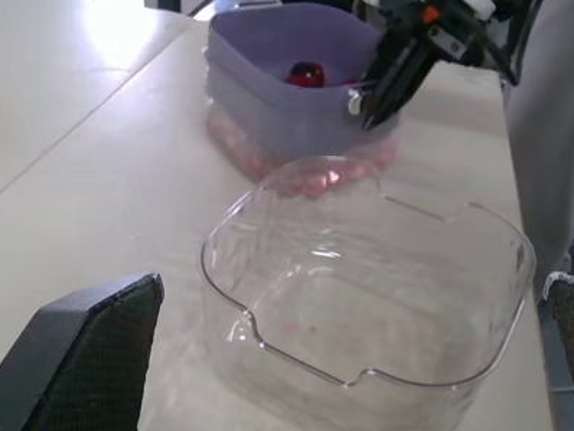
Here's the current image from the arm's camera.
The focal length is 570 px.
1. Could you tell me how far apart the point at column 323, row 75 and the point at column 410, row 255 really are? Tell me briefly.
About 7.3 inches.
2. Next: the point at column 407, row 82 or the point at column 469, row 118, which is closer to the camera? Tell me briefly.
The point at column 407, row 82, I think.
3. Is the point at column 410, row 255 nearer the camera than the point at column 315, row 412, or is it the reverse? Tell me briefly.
The point at column 315, row 412 is closest.
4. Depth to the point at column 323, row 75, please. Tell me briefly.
Somewhere near 19.4 inches.
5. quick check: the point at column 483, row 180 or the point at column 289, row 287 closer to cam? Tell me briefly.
It's the point at column 289, row 287.
